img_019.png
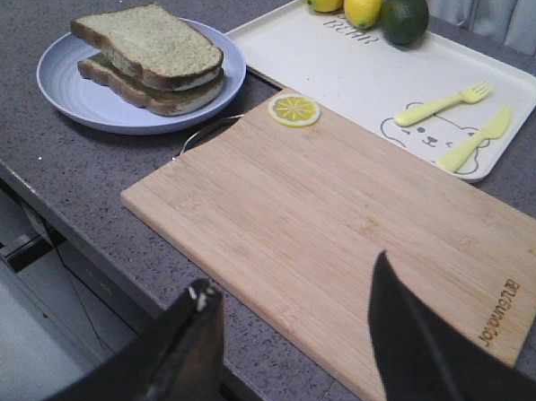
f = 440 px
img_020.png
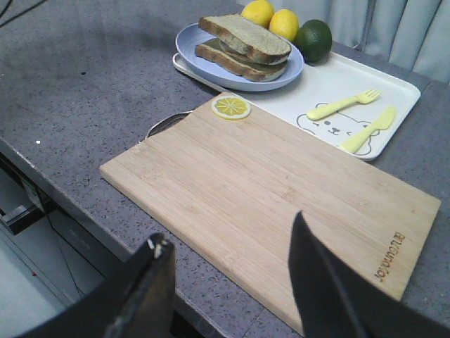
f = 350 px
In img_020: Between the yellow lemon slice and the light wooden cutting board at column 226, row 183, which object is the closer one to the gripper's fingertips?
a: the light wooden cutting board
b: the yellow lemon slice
a
